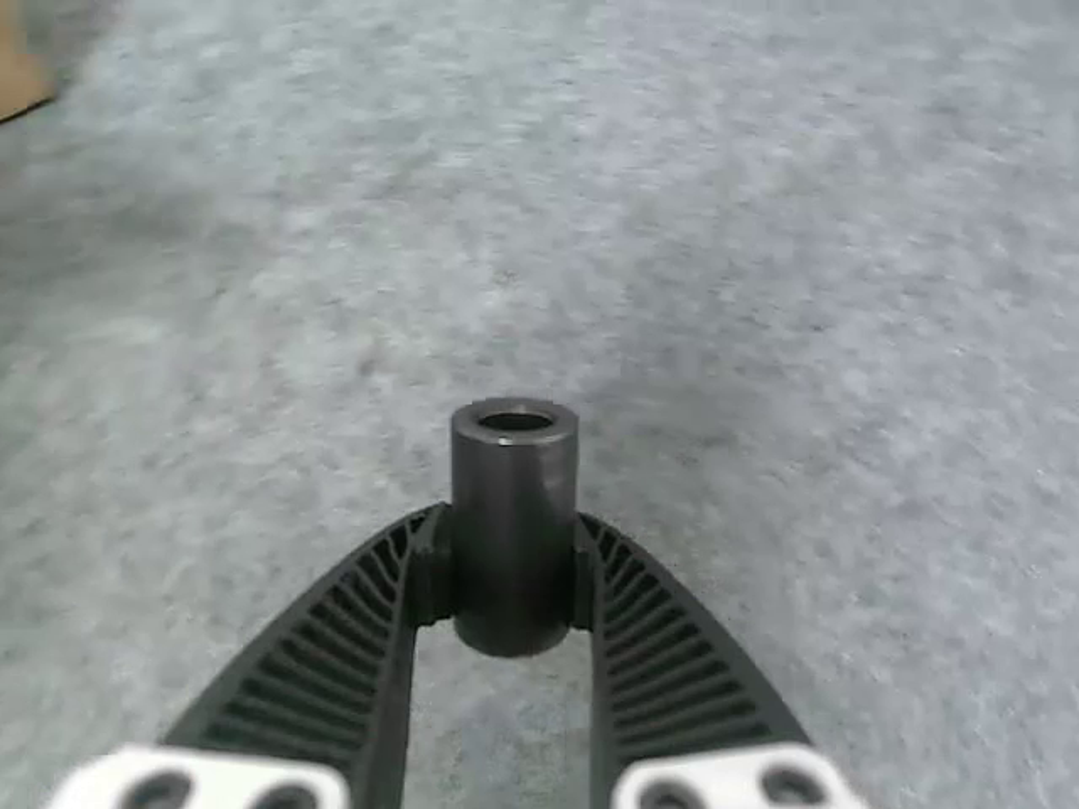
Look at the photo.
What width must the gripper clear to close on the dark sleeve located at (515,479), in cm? Close to 1.9 centimetres.
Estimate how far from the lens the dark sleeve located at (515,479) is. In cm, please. 11.7 centimetres or so.
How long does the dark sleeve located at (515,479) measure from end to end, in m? Looks like 0.044 metres.
